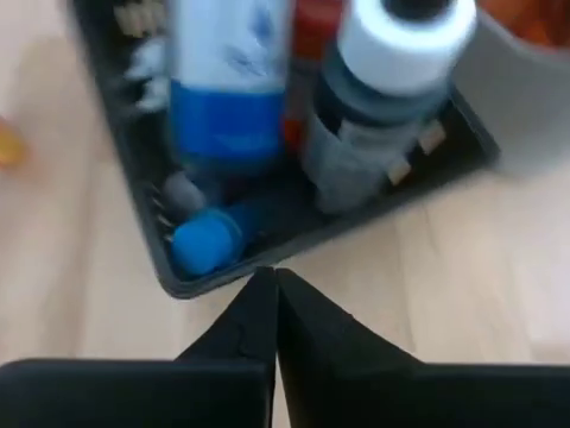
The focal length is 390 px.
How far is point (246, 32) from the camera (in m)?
0.093
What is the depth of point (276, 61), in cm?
10.1
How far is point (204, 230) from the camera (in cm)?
11.5
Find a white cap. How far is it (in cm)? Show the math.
Location: (398, 52)
Edges: (339, 48), (463, 48)
Apparent span = 463 − 339 = 124 px
True span ≈ 2.7 cm
Distance = focal length × true span / apparent span = 390 × 2.7 / 124 = 8.5 cm
